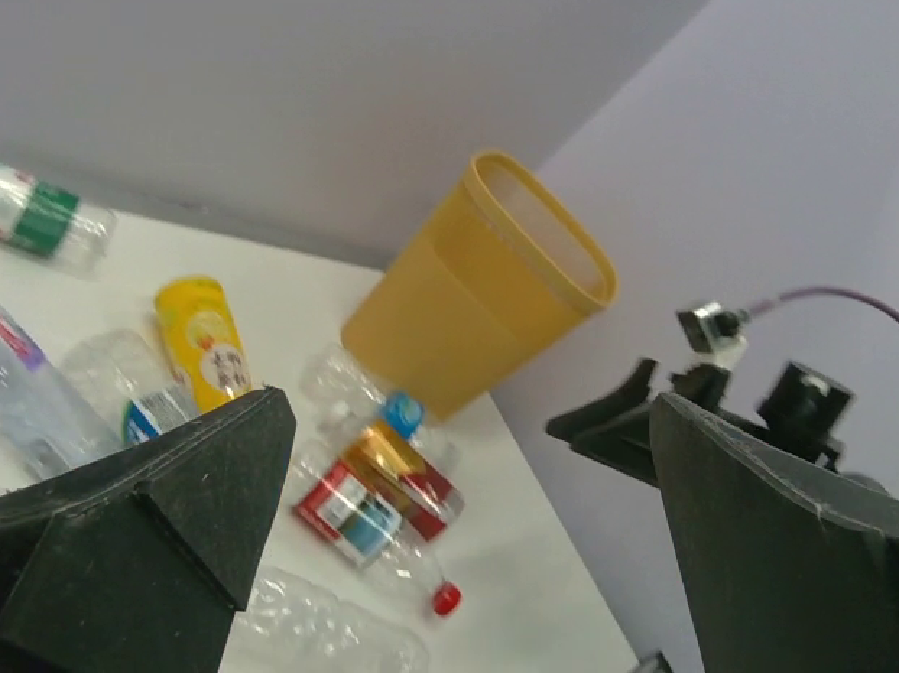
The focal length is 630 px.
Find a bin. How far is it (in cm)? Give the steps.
Pixel: (499, 279)
Opposite edges: (410, 241), (546, 346)
Size in pixels = √((546 - 410)² + (346 - 241)²) = 172 px
Real size ≈ 21.1 cm
Distance from the camera = focal length × real size / size in pixels = 630 × 21.1 / 172 = 77.3 cm
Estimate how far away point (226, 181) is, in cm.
79.6
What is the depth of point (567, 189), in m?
1.060
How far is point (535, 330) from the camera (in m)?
0.748
